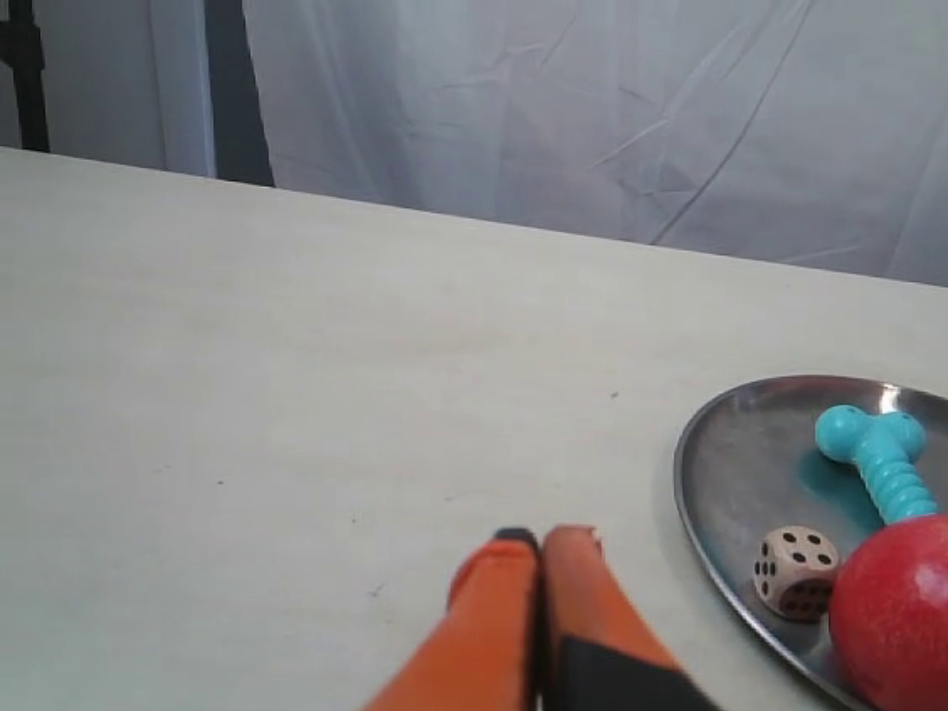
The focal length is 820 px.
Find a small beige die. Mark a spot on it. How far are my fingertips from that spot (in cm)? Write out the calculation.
Where the fingertips would meet: at (546, 586), depth ≈ 12.0 cm
Small beige die: at (797, 562), depth ≈ 35.0 cm
Forward = object depth − fingertip depth = 35.0 − 12.0 = 23.0 cm
Right of the fingertips ≈ 10.9 cm
Down from the fingertips ≈ 5.1 cm
Distance = √(forward² + right² + down²) = √(23.0² + 10.9² + 5.1²) = 26.0 cm
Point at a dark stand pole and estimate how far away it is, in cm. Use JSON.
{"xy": [31, 126], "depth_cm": 75.8}
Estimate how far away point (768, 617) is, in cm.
35.8
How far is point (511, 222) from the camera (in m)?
0.839
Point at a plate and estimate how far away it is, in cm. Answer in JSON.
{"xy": [752, 474], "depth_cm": 44.7}
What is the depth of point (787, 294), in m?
0.655
